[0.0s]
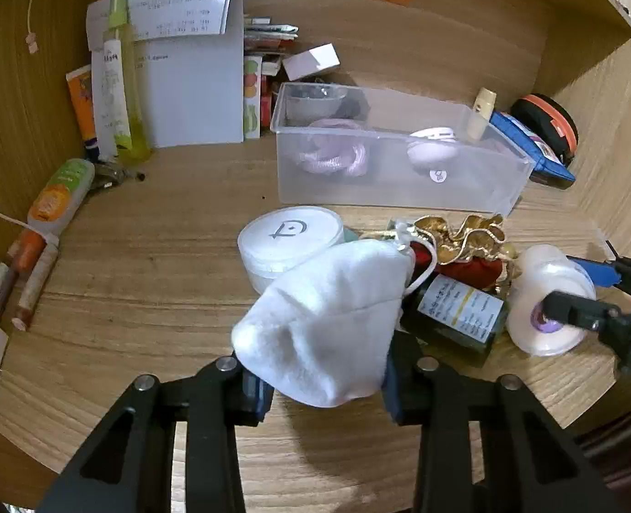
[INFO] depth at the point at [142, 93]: 25.4 centimetres
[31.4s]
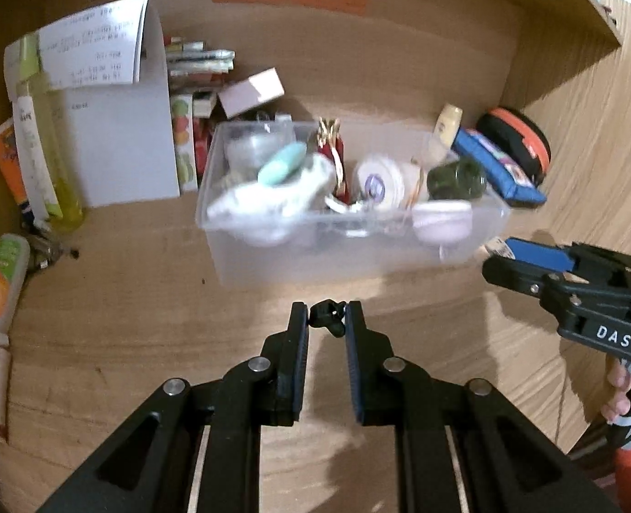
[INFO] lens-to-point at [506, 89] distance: 37.8 centimetres
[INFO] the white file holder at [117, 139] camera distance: 21.3 centimetres
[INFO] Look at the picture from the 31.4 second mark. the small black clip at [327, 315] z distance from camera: 11.6 centimetres
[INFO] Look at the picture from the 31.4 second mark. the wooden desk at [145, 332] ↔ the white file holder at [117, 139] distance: 19.0 centimetres
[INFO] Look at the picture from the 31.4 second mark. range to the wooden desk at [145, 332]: 17.4 centimetres
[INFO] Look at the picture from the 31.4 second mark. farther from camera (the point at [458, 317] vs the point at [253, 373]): the point at [458, 317]
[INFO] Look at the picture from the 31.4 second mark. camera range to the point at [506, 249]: 17.0 centimetres
